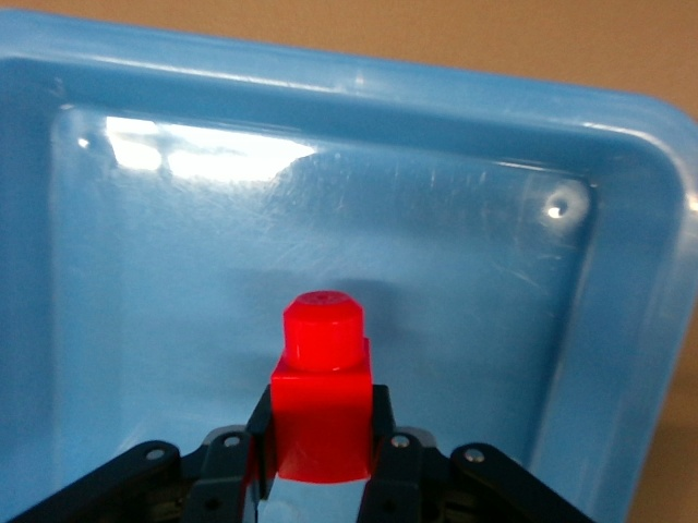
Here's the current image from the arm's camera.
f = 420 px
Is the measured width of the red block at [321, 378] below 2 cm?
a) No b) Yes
a
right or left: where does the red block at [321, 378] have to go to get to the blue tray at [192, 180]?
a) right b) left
b
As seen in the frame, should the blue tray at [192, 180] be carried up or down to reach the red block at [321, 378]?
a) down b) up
a
